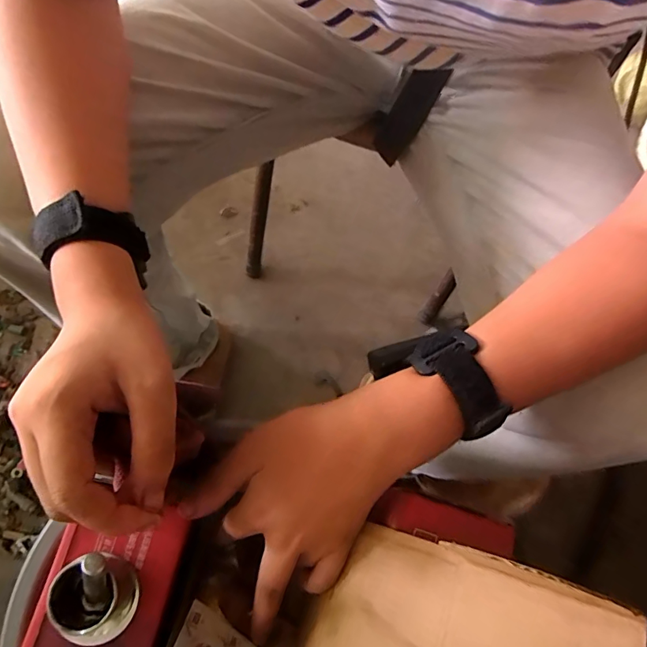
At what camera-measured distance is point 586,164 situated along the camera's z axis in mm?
363

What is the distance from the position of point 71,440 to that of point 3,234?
221mm

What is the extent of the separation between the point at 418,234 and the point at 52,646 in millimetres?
806

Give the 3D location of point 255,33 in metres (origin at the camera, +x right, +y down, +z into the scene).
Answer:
(-0.054, -0.224, 0.366)

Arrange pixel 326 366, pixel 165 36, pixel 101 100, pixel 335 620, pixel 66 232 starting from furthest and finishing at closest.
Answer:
pixel 326 366 → pixel 165 36 → pixel 101 100 → pixel 335 620 → pixel 66 232

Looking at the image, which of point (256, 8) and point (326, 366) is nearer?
point (256, 8)

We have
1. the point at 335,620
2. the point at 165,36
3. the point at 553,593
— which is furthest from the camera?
the point at 165,36

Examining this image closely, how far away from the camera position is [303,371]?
29.49 inches

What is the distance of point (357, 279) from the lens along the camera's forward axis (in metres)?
0.832

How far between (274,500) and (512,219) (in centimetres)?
27.5

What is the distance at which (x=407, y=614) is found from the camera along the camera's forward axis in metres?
0.227

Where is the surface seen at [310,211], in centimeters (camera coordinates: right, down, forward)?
(-2.8, -20.6, 86.2)

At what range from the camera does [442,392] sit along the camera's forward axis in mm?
243

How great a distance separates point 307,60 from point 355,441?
1.037 feet

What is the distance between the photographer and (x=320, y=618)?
26.5 centimetres

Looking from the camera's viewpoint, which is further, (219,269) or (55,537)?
(219,269)

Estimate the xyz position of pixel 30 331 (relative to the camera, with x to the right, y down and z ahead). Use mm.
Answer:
(-488, 13, 709)

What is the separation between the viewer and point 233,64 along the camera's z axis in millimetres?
365

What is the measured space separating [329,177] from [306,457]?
0.737 meters

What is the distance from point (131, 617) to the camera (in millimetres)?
236

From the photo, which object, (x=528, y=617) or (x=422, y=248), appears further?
(x=422, y=248)

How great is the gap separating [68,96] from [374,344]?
1.960 ft

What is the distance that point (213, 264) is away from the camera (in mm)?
809
